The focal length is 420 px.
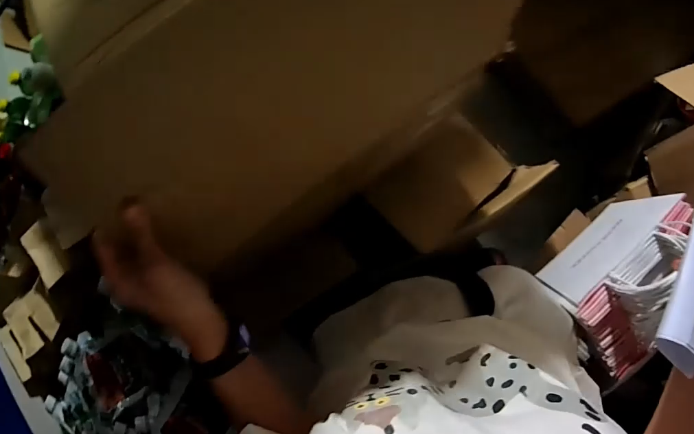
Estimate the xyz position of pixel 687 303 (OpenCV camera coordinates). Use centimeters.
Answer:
(26.5, 6.2, 24.6)

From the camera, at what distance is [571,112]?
40.04 inches

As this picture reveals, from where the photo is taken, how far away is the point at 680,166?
1.468 feet

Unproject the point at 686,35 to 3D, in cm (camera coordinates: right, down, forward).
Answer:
(97.0, -61.4, 88.9)

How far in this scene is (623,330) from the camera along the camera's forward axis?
16.53 inches

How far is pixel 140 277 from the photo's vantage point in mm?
287

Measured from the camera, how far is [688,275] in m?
0.26

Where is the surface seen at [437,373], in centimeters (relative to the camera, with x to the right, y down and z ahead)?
(7.8, 13.8, 34.7)

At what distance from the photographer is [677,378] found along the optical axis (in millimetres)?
288

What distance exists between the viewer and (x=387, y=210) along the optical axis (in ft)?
2.26

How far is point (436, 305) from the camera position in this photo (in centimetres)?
45.9

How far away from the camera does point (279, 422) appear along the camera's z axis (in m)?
0.34
